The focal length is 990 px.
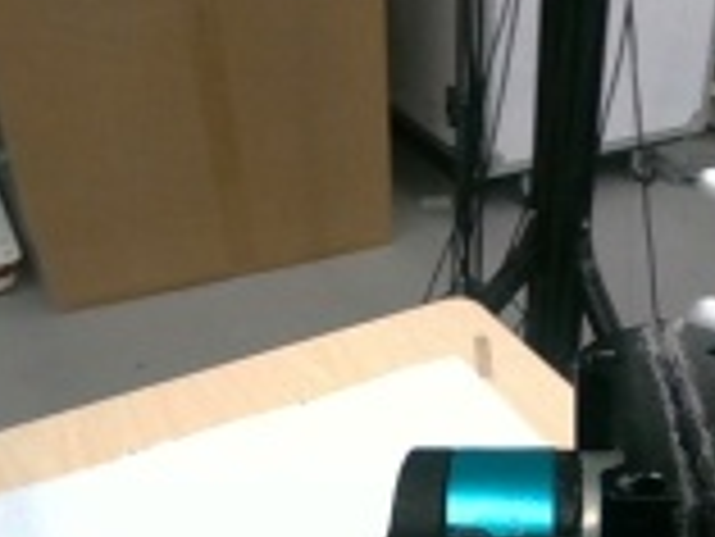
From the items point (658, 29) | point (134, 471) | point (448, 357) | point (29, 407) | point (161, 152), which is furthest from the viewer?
point (658, 29)

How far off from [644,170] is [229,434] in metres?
2.043

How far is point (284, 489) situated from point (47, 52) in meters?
1.417

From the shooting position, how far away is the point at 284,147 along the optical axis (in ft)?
7.054

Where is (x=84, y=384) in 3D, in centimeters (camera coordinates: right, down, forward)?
(-48.0, 21.6, 190.8)

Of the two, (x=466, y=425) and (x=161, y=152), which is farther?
(x=161, y=152)

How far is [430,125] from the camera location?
2.557 m

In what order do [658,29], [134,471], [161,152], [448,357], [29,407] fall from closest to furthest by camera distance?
1. [134,471]
2. [448,357]
3. [29,407]
4. [161,152]
5. [658,29]

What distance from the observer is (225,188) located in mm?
2146

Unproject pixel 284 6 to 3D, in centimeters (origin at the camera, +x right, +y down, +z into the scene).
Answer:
(-12.4, -49.6, 202.0)

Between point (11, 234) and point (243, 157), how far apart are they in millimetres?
520

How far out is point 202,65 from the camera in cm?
201.6

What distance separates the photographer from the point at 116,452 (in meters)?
0.753

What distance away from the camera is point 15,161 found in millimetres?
1985

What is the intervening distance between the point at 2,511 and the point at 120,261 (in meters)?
1.467

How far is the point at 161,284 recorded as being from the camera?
218.7 cm

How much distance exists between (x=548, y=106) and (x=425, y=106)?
3.302ft

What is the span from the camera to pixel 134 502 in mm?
689

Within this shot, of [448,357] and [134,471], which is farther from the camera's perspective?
[448,357]

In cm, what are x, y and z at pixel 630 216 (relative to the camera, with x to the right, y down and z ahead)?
(69.4, -13.6, 246.4)

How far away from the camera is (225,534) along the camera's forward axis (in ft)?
2.151

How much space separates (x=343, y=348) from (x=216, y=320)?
125.7cm
